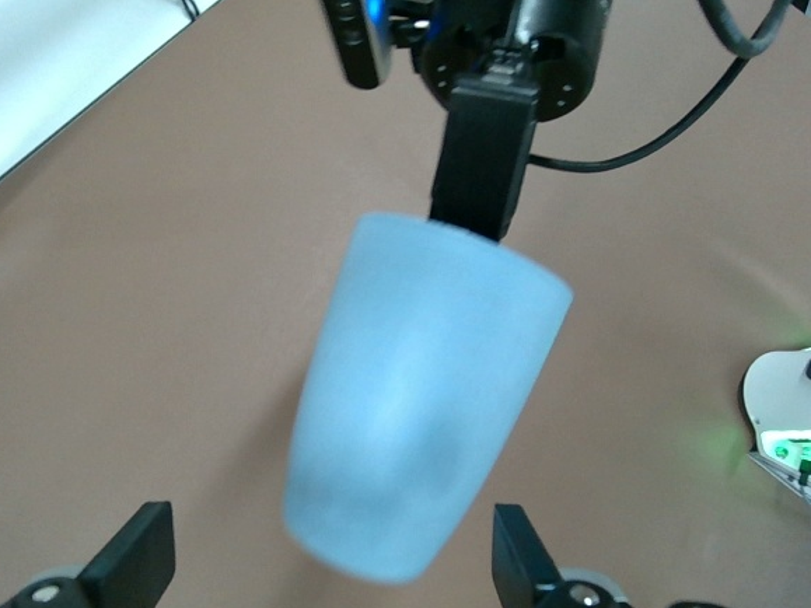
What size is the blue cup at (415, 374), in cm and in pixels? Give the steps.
Actual size ≈ 13.7 cm
Endpoints: (334, 566), (475, 236)
Size in the image = sqrt((475 - 334)^2 + (566 - 236)^2) = 359 px
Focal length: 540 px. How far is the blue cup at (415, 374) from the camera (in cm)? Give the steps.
Distance = focal length * actual size / size in the image = 540 * 13.7 / 359 = 20.6 cm
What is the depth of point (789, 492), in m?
0.72
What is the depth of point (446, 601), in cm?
62.8
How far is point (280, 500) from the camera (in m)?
0.63
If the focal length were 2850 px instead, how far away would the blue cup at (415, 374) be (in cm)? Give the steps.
Distance = focal length * actual size / size in the image = 2850 * 13.7 / 359 = 108.8 cm
